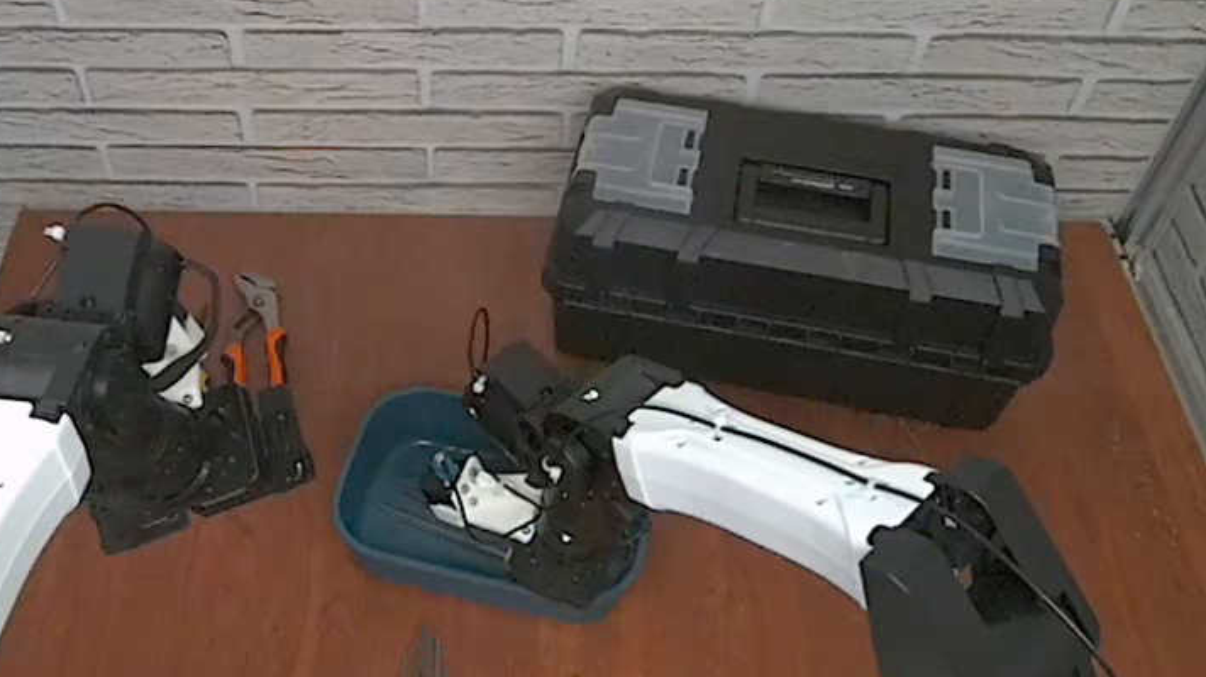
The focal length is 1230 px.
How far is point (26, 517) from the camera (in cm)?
51.8
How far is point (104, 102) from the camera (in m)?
1.17
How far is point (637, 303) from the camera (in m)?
1.02
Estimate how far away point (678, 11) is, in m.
1.09
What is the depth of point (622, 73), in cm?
114.1
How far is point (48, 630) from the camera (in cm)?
95.3
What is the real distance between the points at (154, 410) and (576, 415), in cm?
23.8
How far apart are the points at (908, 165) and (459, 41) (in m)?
0.41
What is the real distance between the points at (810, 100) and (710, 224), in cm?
25.4
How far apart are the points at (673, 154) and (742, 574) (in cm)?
35.3
